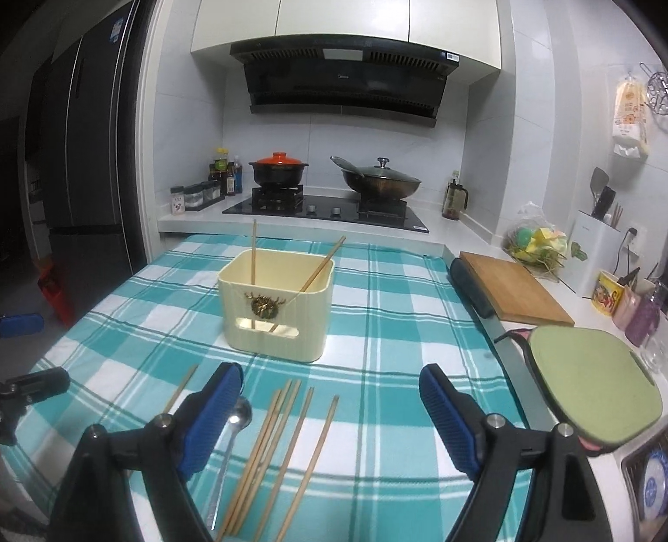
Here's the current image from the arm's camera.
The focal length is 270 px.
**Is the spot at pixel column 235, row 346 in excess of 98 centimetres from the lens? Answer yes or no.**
No.

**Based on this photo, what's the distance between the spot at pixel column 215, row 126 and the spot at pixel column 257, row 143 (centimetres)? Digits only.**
24.6

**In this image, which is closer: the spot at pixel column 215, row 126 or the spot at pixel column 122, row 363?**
spot at pixel column 122, row 363

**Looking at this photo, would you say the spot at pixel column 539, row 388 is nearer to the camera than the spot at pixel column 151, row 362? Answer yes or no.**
Yes.

